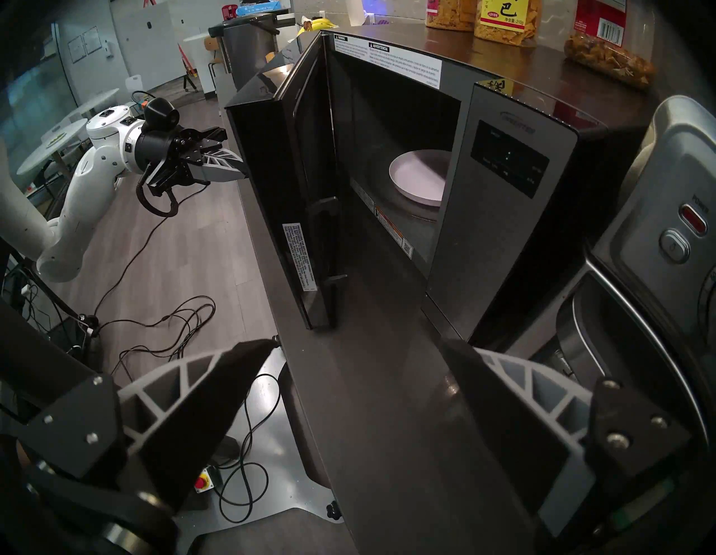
Is it more than 27 cm from the camera to pixel (381,125)? Answer yes or no. -> yes
Measure pixel (145,70) to the microwave at pixel (503,163), straight line. -> As the crow flies, pixel (145,70) to the microwave at pixel (503,163) is 577 cm.
The microwave at pixel (503,163) is less than 10 cm from camera, true? Answer yes or no. -> no
For this image, determine the depth of pixel (291,196). -> Seen from the camera, pixel (291,196) lies at a depth of 22 cm.
